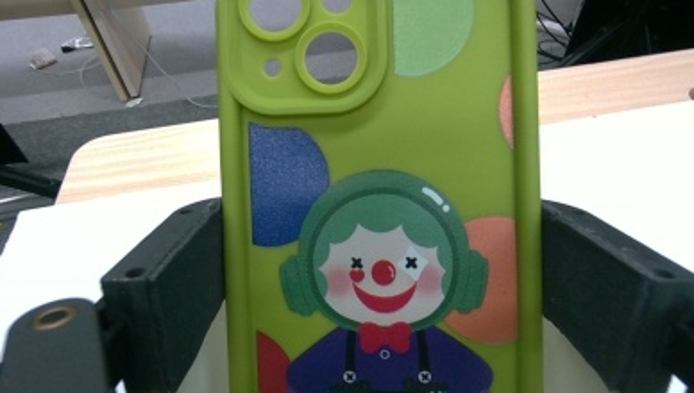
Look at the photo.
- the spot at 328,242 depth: 0.089 metres
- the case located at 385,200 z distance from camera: 0.089 metres
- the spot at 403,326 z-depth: 0.090 metres
